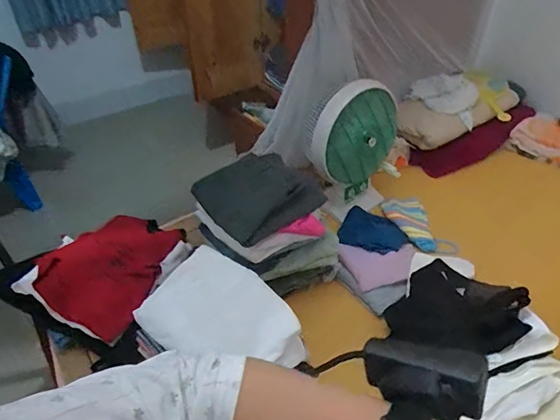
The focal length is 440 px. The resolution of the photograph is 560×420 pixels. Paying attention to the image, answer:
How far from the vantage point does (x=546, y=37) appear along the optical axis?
149.7 cm

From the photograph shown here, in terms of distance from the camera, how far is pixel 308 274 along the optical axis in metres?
1.098

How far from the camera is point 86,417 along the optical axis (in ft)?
0.741

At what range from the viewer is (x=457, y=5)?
1.546m

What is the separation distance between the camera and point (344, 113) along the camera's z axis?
3.833ft

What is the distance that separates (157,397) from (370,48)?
136.8 centimetres

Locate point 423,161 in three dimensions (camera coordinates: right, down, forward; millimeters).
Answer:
(495, -168, 1519)

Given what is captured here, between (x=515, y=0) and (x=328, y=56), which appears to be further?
(x=515, y=0)

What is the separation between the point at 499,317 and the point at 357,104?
2.029 feet

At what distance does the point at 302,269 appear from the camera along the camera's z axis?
1081mm

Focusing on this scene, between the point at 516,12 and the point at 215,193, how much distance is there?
1247mm

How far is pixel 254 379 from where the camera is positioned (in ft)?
0.896

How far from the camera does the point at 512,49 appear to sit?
61.03 inches

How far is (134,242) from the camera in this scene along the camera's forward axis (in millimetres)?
1134

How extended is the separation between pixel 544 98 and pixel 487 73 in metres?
0.213

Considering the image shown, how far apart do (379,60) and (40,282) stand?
1218mm

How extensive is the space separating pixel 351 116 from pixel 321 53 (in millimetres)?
187

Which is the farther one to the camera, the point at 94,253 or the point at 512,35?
the point at 512,35

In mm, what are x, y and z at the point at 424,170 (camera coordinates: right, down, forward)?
(501, -136, 1524)

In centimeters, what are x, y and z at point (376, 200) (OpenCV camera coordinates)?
(30.9, -3.2, 141.1)

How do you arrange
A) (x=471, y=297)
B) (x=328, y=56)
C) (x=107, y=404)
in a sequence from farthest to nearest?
(x=328, y=56) → (x=471, y=297) → (x=107, y=404)

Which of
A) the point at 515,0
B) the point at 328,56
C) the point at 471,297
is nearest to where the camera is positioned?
the point at 471,297

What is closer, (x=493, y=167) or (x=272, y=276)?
(x=272, y=276)
